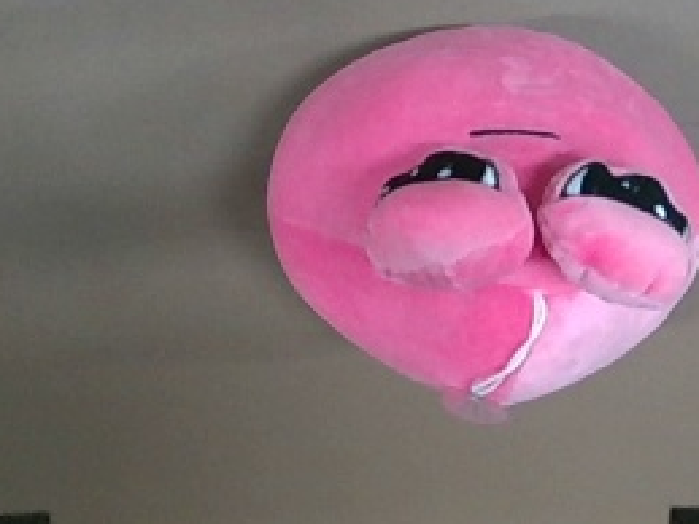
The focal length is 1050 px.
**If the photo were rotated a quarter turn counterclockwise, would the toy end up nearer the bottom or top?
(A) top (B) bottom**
A

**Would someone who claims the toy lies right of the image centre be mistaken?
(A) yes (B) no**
B

